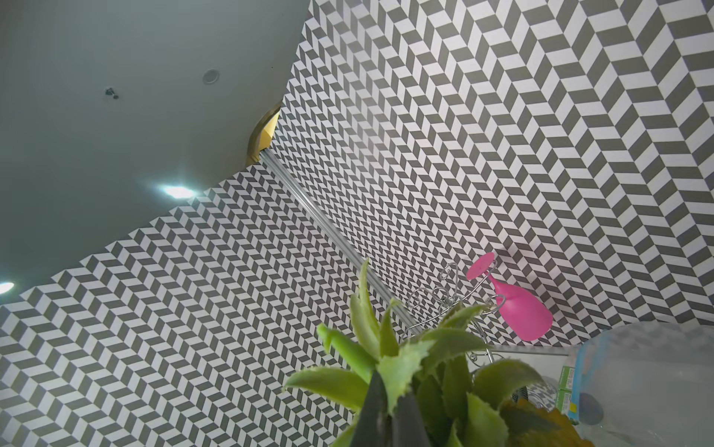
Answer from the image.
Q: Out of the spot at 369,269 and the spot at 577,110, which one is the farther away? Answer in a sentence.
A: Of the spot at 369,269 and the spot at 577,110, the camera is farther from the spot at 369,269.
Q: In three-dimensional space, how far apart are the spot at 577,110 and the spot at 369,269? A rough figure will do. Answer in a sentence.
A: Taking depth into account, the spot at 577,110 and the spot at 369,269 are 68 cm apart.
Q: Report the depth value at the spot at 385,132. A rough figure will do. Answer in a sentence.
A: The z-distance from the camera to the spot at 385,132 is 54 cm.
Q: The spot at 505,110 and the spot at 522,385: which one is nearer to the camera? Answer in a sentence.
A: Out of the spot at 505,110 and the spot at 522,385, closest to the camera is the spot at 522,385.
Q: What's the distance from my viewpoint to the spot at 535,84? A rough figure will do. Answer in a sentence.
A: The spot at 535,84 appears at a camera distance of 35 cm.
Q: the spot at 608,181 further than 20 cm from cam
A: Yes
Q: Quick check: how far is the spot at 608,181 from the spot at 522,385? A rough figure will do. Answer in a sentence.
A: The distance from the spot at 608,181 to the spot at 522,385 is 44 cm.
